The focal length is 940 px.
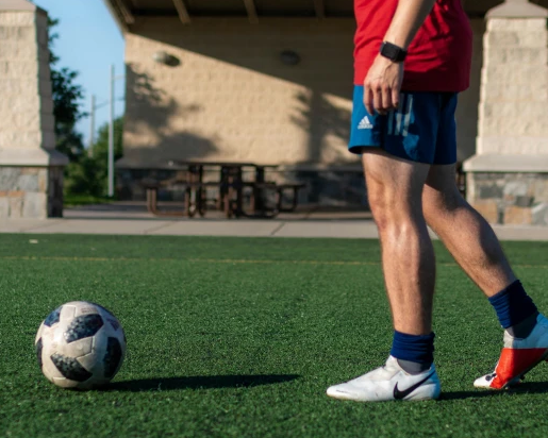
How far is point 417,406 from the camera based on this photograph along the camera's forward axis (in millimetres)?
2733

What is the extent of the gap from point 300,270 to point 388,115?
13.4ft

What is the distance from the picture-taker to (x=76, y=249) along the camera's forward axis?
8335 millimetres

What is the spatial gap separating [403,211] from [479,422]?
639 millimetres

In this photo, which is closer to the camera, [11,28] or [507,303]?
[507,303]

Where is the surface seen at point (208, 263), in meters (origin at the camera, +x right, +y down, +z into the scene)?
(-0.51, 0.34, 7.20)

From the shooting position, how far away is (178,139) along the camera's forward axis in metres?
19.1

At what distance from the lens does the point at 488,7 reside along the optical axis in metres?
18.2

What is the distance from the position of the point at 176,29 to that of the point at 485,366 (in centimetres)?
1649

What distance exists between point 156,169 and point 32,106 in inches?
294

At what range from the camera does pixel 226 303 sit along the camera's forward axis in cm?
493

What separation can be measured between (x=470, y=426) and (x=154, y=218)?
10.7m

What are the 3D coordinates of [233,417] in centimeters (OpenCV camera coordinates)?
(-11, 54, 255)

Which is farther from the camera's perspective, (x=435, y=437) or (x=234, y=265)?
(x=234, y=265)

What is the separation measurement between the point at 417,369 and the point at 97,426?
37.4 inches

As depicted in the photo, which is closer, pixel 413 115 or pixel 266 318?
pixel 413 115

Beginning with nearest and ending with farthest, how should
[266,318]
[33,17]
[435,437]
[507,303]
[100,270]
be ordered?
[435,437] < [507,303] < [266,318] < [100,270] < [33,17]

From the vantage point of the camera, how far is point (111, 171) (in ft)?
112

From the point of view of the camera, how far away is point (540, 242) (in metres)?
9.57

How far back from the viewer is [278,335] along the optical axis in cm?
393

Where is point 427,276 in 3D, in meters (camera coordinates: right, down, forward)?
(0.46, 0.17, 2.79)

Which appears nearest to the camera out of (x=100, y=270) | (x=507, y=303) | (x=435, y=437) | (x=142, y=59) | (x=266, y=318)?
(x=435, y=437)

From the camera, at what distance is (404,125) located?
2.73m
